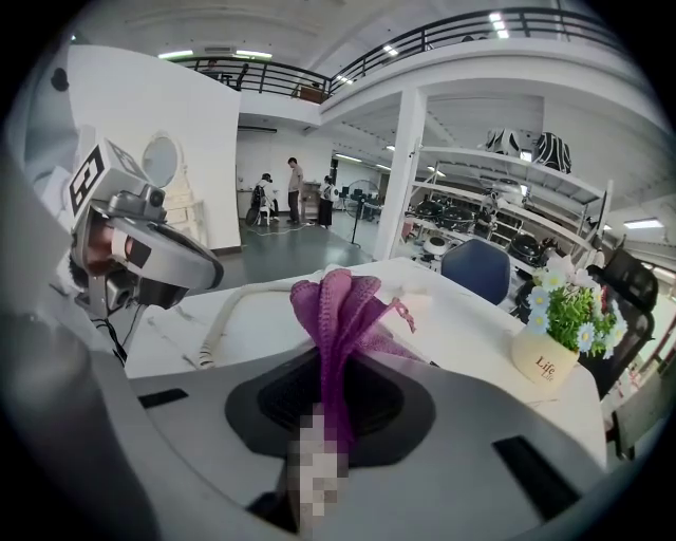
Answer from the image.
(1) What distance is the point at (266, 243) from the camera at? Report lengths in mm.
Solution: The point at (266, 243) sits about 2515 millimetres away.
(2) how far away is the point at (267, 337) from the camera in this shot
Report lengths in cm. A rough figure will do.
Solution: The camera is 19 centimetres from the point at (267, 337).
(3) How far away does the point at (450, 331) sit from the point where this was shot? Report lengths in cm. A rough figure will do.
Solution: 24 centimetres or so.
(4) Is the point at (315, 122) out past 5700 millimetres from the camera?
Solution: no
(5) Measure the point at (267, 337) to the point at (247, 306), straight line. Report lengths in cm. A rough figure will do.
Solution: 7 centimetres or so.
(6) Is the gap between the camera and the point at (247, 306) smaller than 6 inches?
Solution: no
